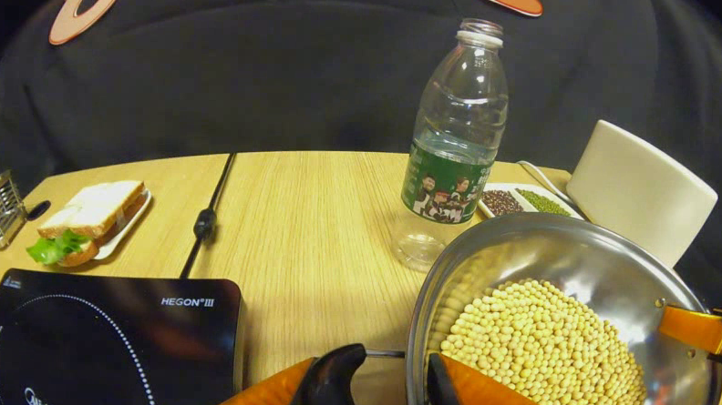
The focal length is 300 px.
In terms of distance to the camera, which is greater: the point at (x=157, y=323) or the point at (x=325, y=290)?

The point at (x=325, y=290)

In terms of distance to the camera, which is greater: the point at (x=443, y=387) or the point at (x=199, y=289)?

The point at (x=199, y=289)

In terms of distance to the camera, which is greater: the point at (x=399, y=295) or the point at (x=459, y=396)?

The point at (x=399, y=295)

